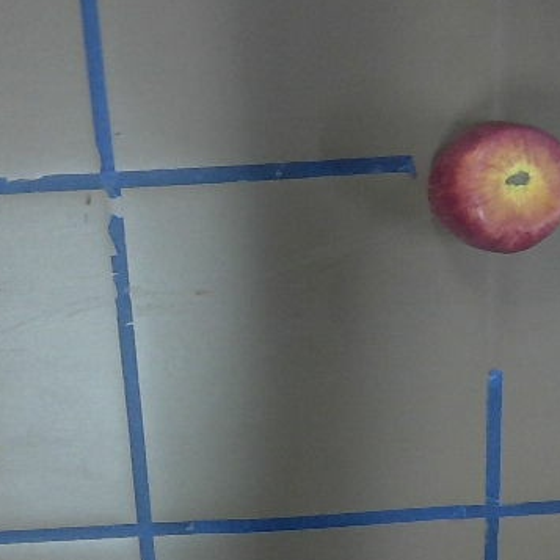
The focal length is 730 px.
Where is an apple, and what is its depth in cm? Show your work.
Pixel: (502, 179)
Opposite edges: (492, 249), (513, 122)
Apparent span = √((513 − 492)² + (249 − 122)²) = 129 px
Physical span ≈ 6.8 cm
Depth = focal length × physical span ÷ apparent span = 730 × 6.8 ÷ 129 = 38.5 cm
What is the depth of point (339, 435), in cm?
48.8
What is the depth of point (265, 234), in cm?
45.5
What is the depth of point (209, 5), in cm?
42.2
